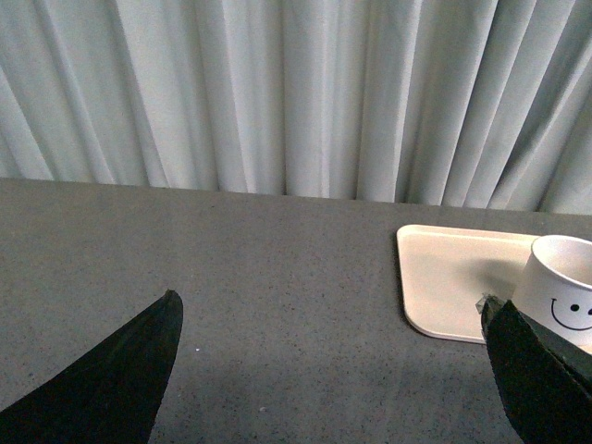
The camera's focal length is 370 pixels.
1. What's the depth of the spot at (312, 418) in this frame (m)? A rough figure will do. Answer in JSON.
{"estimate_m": 0.32}
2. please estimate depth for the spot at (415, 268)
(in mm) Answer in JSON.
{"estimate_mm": 509}
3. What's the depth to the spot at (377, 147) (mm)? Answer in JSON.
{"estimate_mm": 621}
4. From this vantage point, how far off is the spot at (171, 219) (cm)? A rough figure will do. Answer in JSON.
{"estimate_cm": 63}
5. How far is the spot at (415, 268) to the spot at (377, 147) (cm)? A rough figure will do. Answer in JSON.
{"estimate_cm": 22}
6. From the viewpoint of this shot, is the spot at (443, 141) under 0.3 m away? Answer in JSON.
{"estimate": false}
